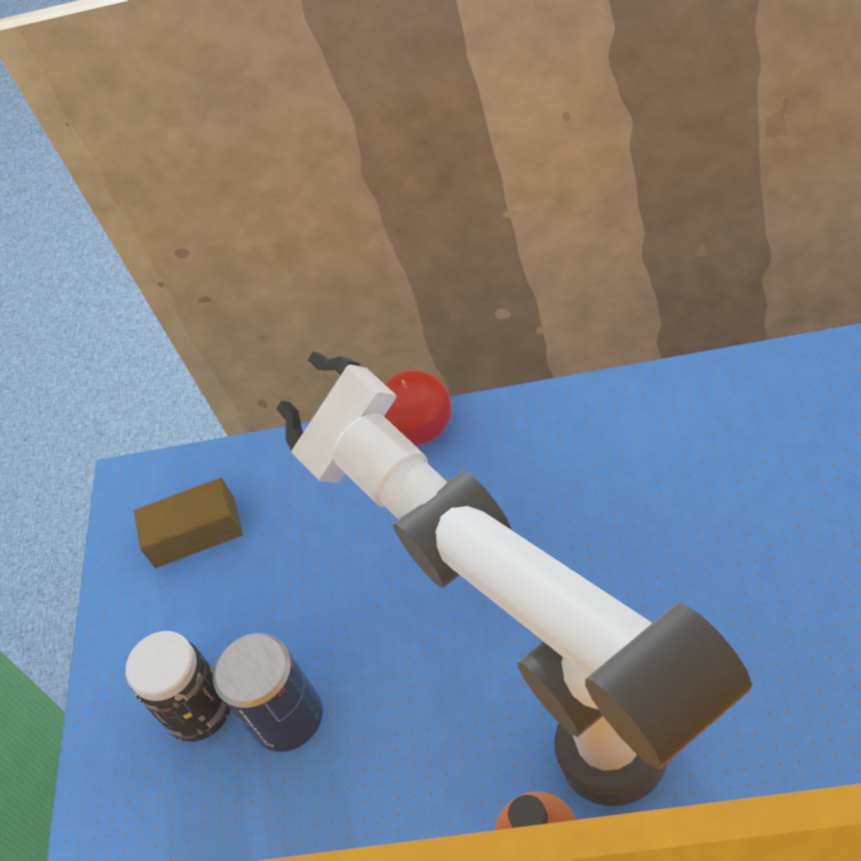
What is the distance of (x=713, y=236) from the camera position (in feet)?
6.014

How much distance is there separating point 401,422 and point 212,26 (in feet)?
1.617

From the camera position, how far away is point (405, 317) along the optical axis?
1.935 m

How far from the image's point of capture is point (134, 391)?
2568 millimetres

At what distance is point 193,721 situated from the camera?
4.320 feet

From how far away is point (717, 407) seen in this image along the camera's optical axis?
4.723ft

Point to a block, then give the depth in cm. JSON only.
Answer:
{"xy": [188, 523], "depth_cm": 145.6}

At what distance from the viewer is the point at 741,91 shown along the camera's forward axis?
1.640 metres

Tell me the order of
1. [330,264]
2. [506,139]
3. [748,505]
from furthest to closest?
[330,264] → [506,139] → [748,505]

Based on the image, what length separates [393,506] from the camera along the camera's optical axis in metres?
1.287

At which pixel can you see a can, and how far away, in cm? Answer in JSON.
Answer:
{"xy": [268, 692], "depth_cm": 124.0}

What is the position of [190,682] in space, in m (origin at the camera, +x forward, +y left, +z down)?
(1.287, 0.222, 0.233)

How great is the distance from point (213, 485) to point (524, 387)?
1.153 ft

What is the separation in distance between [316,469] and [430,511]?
0.490 feet

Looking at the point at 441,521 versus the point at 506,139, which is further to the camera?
the point at 506,139

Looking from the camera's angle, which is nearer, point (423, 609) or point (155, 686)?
point (155, 686)

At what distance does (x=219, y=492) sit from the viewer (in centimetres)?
147.0

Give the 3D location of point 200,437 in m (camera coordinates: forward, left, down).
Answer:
(2.466, 0.409, 0.013)

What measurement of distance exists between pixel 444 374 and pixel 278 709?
0.866m
